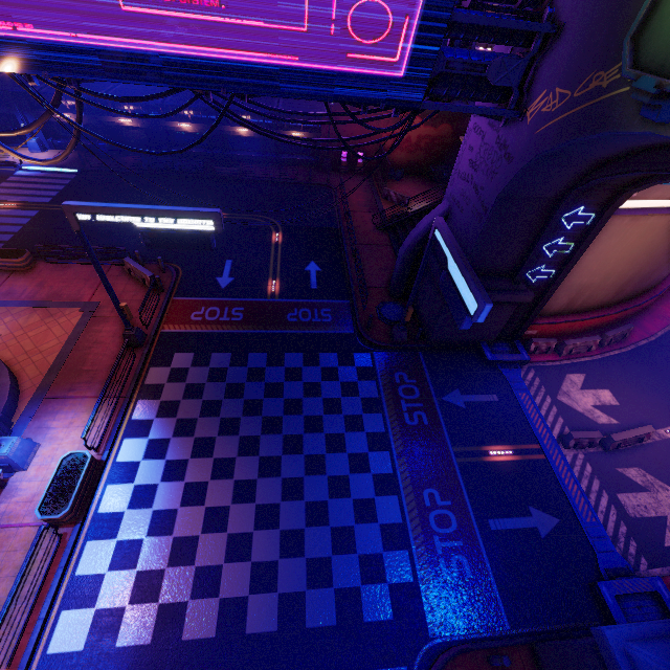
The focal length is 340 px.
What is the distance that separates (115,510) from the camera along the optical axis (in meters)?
12.0

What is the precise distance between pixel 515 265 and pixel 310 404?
37.9 ft

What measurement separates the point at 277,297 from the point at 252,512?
39.2ft

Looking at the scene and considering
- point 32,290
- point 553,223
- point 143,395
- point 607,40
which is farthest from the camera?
point 32,290

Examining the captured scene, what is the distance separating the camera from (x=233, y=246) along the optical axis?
23.6m

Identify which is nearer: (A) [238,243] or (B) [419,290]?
(B) [419,290]

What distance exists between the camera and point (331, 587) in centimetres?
1107

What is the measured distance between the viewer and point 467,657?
1008 centimetres

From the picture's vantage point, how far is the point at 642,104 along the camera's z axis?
759 cm

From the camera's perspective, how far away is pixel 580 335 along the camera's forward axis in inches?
807

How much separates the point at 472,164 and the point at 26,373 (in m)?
22.0

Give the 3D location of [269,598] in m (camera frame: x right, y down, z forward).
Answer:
(-2.10, 8.44, 10.74)

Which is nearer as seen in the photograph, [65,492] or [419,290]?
[65,492]

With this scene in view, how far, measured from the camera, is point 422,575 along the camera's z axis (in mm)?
11547

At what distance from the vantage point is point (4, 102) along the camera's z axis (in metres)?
28.3

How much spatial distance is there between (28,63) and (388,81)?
407 inches

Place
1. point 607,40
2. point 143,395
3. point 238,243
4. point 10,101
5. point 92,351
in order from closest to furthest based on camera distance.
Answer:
point 607,40, point 143,395, point 92,351, point 238,243, point 10,101

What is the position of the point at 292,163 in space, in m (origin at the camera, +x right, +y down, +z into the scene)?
(-4.25, -17.15, 33.56)

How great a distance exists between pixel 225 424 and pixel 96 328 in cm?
903

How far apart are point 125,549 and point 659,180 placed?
22135mm

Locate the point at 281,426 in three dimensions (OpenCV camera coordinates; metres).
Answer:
(-2.38, 4.04, 14.76)

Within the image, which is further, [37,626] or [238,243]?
[238,243]

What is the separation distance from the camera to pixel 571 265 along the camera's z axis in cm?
1548
